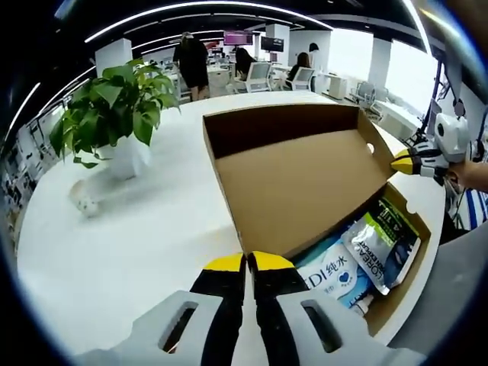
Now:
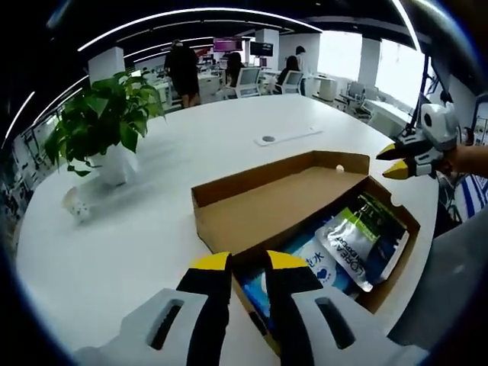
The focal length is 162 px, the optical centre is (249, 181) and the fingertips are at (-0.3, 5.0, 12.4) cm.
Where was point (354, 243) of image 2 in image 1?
[375, 248]
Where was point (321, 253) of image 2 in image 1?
[344, 257]
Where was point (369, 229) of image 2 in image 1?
[387, 235]
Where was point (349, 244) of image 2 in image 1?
[370, 249]
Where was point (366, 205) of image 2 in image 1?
[384, 210]
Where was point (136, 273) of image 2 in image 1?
[148, 274]
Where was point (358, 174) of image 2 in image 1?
[381, 176]
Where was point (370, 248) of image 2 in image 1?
[388, 253]
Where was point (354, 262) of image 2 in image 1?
[374, 266]
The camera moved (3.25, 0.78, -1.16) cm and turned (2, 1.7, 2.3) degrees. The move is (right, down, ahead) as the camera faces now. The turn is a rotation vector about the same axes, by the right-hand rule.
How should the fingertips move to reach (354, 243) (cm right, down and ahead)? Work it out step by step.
Same point in image 1: (375, 248)
Lens distortion: too large to triangulate
Estimated depth ≈ 17.7 cm
Right of the camera ≈ 14.6 cm
Down from the camera ≈ 8.6 cm
Offset = (right, down, depth) − fingertips = (14.6, 8.6, 17.7) − (-0.3, 5.0, 12.4) = (14.9, 3.6, 5.3) cm
Between the fingers? no
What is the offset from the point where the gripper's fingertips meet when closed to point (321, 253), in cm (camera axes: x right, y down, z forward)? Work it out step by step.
Same point in image 1: (344, 257)
Lens distortion: too large to triangulate
Estimated depth ≈ 19.0 cm
Right of the camera ≈ 9.8 cm
Down from the camera ≈ 9.8 cm
Offset = (right, down, depth) − fingertips = (9.8, 9.8, 19.0) − (-0.3, 5.0, 12.4) = (10.1, 4.8, 6.6) cm
Between the fingers? no
